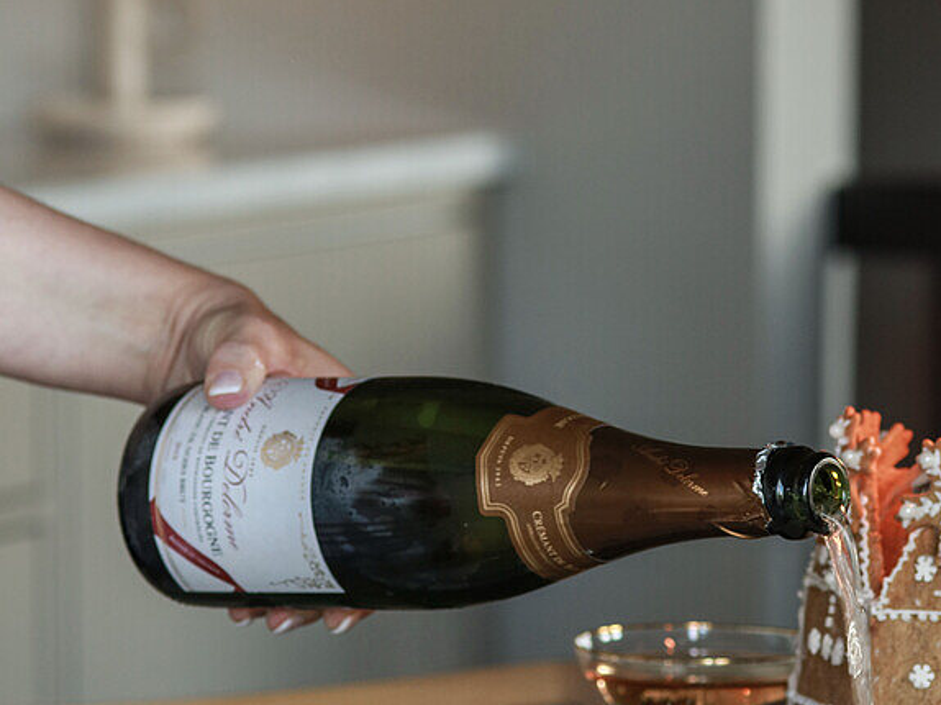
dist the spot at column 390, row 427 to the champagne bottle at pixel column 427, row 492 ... 0.1 feet
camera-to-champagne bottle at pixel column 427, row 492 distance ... 5.4 feet
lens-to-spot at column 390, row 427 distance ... 5.3 feet
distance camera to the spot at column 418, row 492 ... 5.3 feet
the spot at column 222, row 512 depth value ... 5.1 feet
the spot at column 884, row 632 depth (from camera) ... 4.8 feet
